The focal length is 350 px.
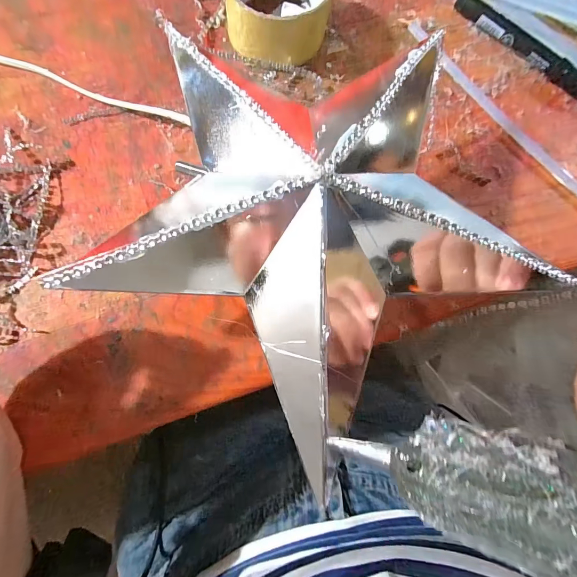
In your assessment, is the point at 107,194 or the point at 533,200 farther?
the point at 533,200

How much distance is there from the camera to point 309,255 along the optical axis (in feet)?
0.51

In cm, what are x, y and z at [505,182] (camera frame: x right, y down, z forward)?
(16.5, -8.4, 27.9)

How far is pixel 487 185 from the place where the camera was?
0.28 meters

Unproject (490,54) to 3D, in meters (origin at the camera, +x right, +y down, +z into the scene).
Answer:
(0.172, -0.203, 0.302)

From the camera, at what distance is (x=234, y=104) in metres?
0.17

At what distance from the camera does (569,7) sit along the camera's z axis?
1.028 feet

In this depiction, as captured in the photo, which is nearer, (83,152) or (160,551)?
(83,152)

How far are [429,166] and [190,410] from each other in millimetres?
249

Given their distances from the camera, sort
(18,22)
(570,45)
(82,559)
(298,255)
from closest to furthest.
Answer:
(298,255), (82,559), (18,22), (570,45)

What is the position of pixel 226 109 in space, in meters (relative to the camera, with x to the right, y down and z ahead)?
(-0.033, -0.094, 0.173)

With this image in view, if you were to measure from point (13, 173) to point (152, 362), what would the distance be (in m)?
0.17

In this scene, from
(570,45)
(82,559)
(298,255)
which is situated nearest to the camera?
(298,255)

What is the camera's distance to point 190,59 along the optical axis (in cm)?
18.4

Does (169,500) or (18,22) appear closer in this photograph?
(18,22)

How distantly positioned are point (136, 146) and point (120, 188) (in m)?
0.04

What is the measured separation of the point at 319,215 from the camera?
0.497 feet

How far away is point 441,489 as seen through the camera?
11.5 centimetres

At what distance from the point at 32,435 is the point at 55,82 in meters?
0.26

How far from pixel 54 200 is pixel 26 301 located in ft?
0.24

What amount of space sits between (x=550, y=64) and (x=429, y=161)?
13.5 centimetres

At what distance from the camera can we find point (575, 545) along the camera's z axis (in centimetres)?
9.5

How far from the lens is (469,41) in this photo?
301 mm
